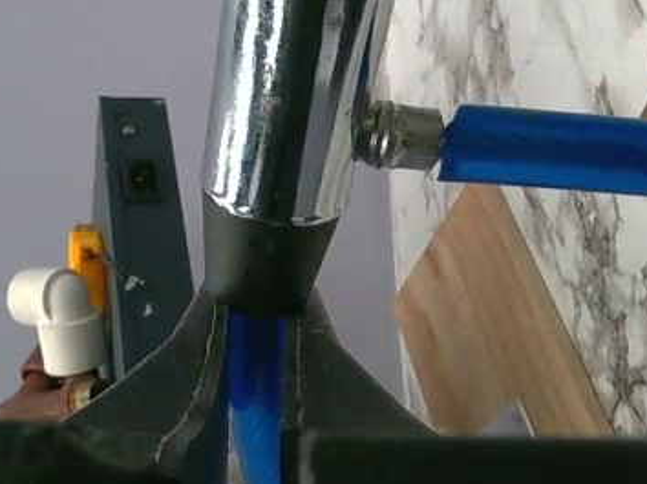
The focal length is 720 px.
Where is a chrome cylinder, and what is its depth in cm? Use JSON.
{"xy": [306, 10], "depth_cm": 9.9}
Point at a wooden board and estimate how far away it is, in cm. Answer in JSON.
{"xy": [488, 344], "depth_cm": 58.0}
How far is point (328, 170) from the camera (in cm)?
11.1
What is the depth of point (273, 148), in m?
0.11
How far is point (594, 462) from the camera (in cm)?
3.3
